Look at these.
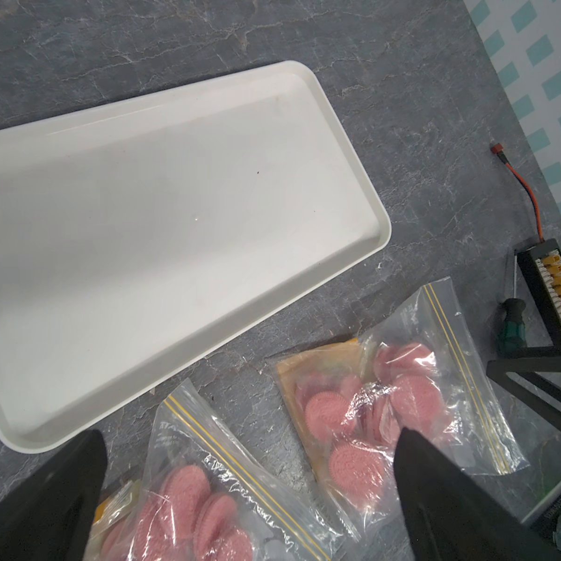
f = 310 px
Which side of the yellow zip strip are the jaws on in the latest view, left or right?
right
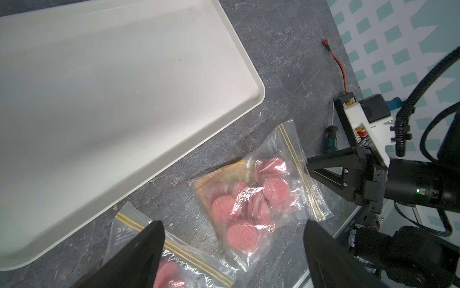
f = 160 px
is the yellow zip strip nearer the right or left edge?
right
